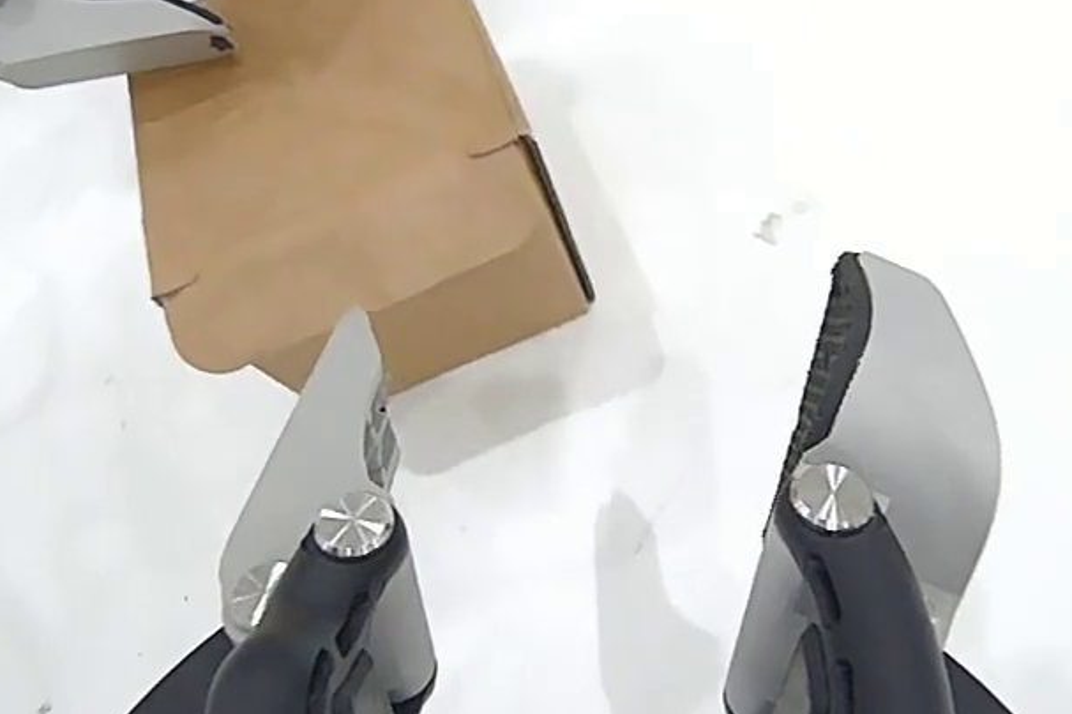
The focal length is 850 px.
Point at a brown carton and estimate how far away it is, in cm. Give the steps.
Location: (357, 159)
Opposite edges: (148, 255), (518, 101)
Size in pixels = √((518 - 148)² + (255 - 101)²) = 401 px
Real size ≈ 8.3 cm
Distance = focal length · real size / size in pixels = 850 · 8.3 / 401 = 17.6 cm
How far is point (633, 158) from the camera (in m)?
0.26
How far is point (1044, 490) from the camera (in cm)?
19.8
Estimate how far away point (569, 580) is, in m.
0.21
